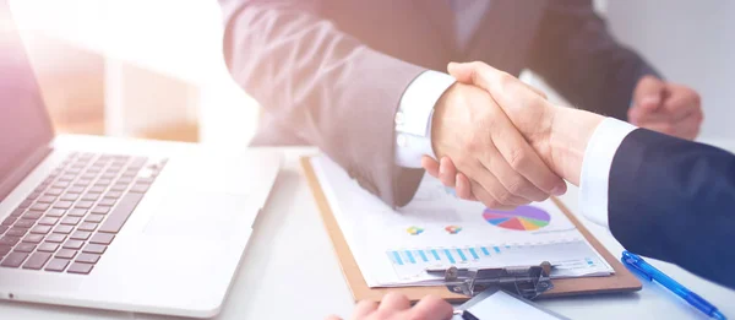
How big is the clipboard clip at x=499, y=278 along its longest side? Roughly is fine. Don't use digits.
eighty-eight millimetres

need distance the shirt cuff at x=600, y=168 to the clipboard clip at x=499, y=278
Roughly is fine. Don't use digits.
one hundred six millimetres

